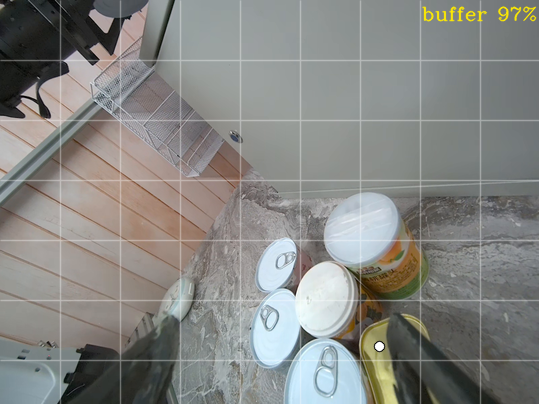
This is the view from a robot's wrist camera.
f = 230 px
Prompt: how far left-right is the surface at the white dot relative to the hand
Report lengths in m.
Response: 0.081 to the right

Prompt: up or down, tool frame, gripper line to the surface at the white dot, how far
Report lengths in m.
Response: 0.093 down

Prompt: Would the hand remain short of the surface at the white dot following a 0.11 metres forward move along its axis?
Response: nope

